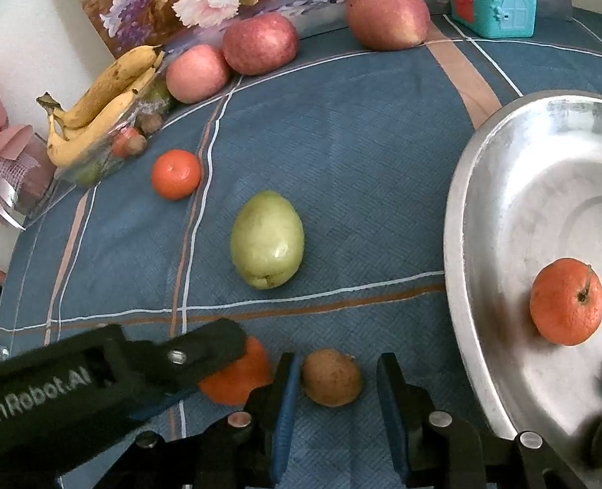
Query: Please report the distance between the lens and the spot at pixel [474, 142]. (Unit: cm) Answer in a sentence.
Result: From the viewpoint of this photo, the spot at pixel [474, 142] is 12.0 centimetres away.
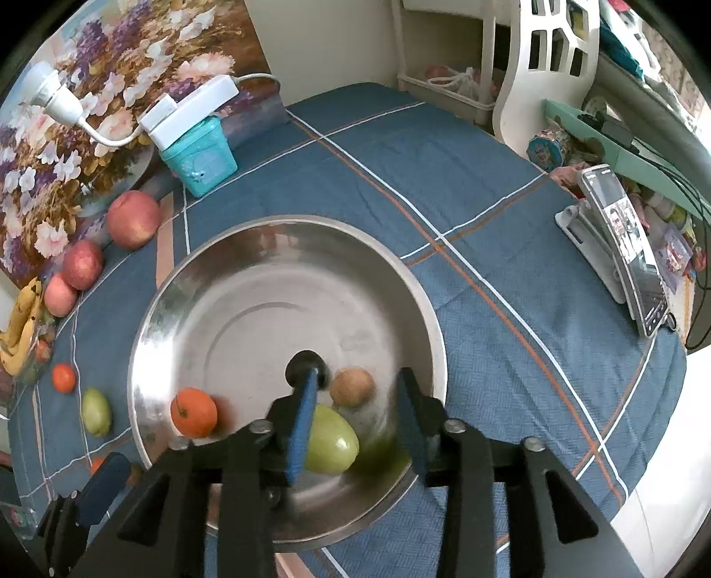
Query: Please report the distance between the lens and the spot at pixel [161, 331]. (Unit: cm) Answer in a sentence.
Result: From the viewpoint of this photo, the spot at pixel [161, 331] is 18.3 centimetres away.
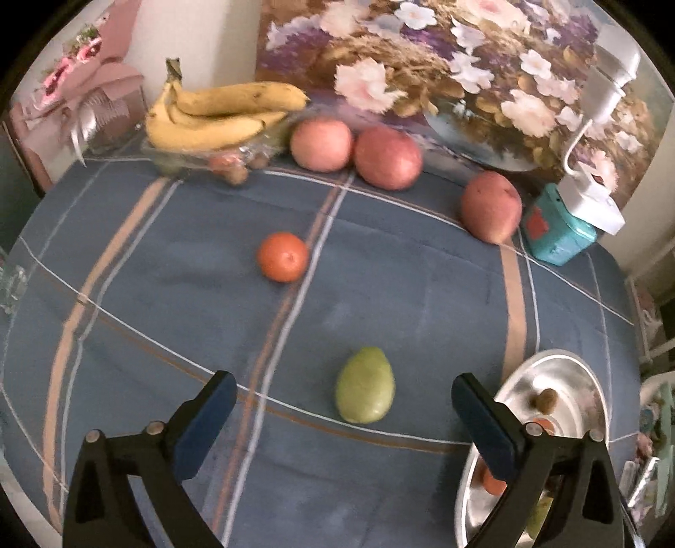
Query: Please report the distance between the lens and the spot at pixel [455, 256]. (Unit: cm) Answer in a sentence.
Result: From the viewpoint of this photo, the spot at pixel [455, 256] is 23.6 centimetres away.
